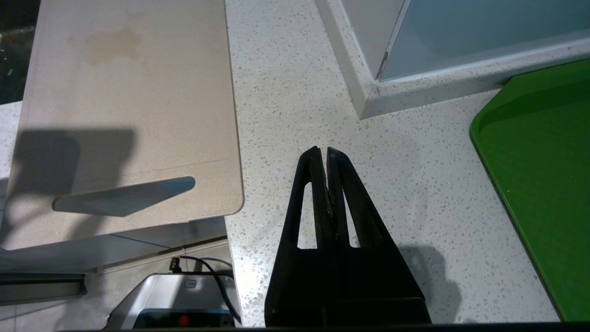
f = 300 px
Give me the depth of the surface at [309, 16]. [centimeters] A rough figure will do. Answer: 43 centimetres
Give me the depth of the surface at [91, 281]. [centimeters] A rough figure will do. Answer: 116 centimetres
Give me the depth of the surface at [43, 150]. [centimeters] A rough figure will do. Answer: 36 centimetres
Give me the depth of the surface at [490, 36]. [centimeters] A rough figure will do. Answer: 30 centimetres
